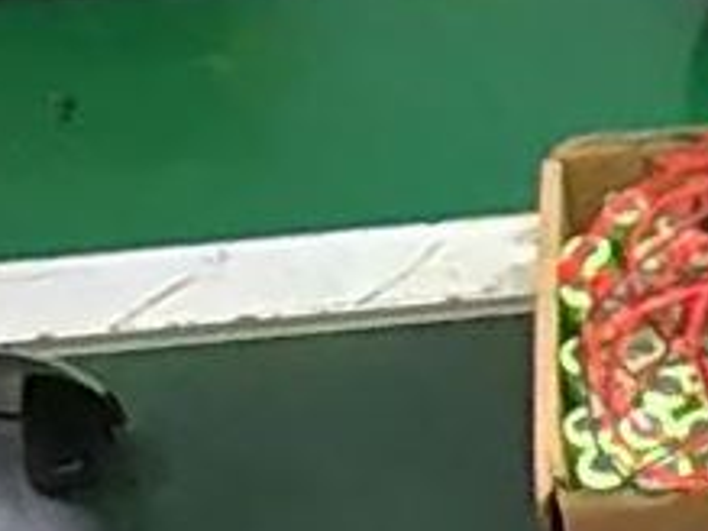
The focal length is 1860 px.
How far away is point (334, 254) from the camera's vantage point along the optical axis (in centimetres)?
59.1

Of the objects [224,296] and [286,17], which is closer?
[224,296]

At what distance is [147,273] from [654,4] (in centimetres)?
33.6

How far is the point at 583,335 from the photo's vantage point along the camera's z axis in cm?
48.1

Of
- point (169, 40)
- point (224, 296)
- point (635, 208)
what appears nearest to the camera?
point (635, 208)

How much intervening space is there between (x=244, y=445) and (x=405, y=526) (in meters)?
0.07

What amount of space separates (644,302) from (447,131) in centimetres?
41.0

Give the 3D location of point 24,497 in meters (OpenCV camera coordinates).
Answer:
(-0.082, 0.058, 0.470)

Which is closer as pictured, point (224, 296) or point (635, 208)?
point (635, 208)

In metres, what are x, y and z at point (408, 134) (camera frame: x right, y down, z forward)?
(0.026, -0.062, 0.883)

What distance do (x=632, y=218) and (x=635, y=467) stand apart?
0.284 feet

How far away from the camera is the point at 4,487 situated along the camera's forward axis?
18.53 inches

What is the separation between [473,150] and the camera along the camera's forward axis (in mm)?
895

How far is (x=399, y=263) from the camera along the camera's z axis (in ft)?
1.92

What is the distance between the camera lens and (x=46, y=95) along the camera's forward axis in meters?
0.81

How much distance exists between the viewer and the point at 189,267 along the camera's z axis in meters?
0.60

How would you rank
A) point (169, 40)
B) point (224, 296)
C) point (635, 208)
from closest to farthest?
point (635, 208), point (224, 296), point (169, 40)

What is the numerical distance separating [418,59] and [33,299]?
304 millimetres

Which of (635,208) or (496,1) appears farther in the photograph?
(496,1)

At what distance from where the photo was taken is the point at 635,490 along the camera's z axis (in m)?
0.45

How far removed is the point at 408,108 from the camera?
0.87 m

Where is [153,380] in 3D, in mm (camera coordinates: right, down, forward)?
(-61, 35, 574)

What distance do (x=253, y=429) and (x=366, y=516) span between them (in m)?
0.06
